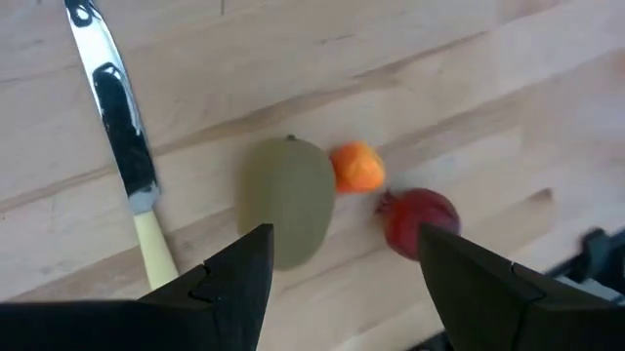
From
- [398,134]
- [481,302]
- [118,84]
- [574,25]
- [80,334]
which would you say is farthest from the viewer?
[574,25]

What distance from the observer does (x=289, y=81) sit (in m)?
0.17

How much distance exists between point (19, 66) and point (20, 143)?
0.03 metres

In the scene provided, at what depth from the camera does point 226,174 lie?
0.584 ft

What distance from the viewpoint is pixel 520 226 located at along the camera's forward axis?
10.69 inches

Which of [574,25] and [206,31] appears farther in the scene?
[574,25]

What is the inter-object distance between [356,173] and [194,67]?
101 mm

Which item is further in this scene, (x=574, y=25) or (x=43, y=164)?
(x=574, y=25)

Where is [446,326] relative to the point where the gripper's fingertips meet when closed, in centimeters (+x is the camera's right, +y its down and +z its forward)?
(2.6, 2.2, -2.3)

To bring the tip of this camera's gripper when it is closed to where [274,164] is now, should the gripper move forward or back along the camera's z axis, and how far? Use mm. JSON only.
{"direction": "forward", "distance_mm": 39}

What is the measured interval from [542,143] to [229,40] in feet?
0.81

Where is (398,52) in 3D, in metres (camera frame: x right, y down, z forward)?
(0.051, -0.077, 0.190)

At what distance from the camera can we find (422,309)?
0.857 feet

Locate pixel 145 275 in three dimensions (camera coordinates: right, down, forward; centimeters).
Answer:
(-9.6, 5.5, 17.8)

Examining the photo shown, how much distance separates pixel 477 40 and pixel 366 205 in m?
0.13

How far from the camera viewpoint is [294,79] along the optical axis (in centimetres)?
17.5

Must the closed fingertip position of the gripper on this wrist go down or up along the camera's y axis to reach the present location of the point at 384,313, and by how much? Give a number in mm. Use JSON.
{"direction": "down", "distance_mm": 87}

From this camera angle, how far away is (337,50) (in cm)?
17.8

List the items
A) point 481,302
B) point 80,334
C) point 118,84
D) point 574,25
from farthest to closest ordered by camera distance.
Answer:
point 574,25 > point 118,84 > point 481,302 > point 80,334

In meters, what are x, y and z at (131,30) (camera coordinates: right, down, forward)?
(-0.085, -0.069, 0.146)

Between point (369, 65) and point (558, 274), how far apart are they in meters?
0.29

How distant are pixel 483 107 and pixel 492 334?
0.638 feet

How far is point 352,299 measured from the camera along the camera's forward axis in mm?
234

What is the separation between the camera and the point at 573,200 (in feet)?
0.93

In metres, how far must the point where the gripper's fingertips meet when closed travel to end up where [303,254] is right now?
0.06

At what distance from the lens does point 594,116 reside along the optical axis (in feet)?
0.86

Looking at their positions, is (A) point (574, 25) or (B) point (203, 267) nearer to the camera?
(B) point (203, 267)
